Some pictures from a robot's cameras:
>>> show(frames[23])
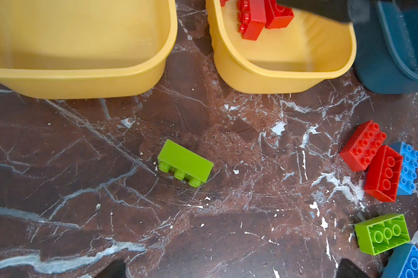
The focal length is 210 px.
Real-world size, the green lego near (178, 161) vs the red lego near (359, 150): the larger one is the red lego.
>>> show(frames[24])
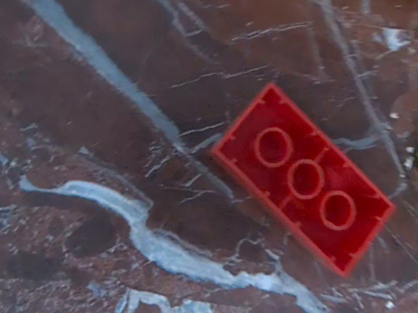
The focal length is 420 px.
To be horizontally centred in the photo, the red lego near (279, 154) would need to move left.
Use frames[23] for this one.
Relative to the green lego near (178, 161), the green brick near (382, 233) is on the right in the image.
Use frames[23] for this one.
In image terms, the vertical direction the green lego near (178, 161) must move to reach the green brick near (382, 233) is down.
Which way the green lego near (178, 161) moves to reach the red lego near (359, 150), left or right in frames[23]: right.
